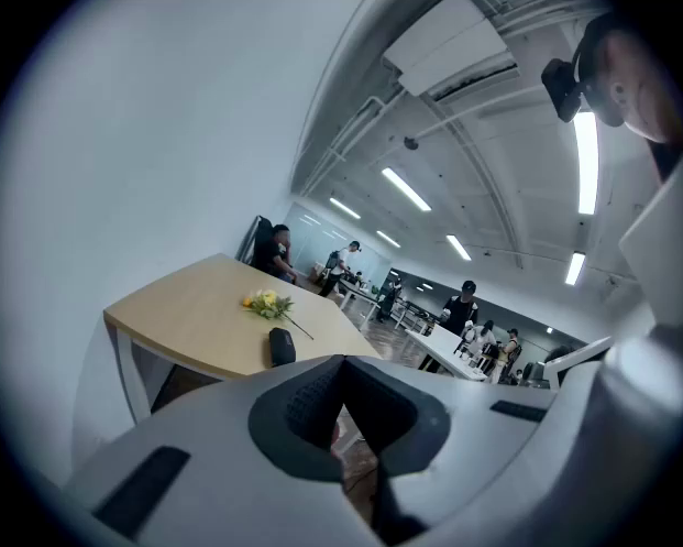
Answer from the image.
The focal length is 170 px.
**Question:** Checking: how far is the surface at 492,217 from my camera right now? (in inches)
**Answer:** About 108.0 inches.

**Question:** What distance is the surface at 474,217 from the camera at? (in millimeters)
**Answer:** About 3120 millimeters.

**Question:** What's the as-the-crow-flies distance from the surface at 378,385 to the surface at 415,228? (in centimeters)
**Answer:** About 587.9 centimeters.

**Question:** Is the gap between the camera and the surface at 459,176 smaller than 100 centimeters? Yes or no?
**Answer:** No.

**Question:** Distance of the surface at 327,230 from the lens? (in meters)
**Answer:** About 5.270 meters.

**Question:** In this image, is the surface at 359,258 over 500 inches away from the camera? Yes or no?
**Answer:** No.

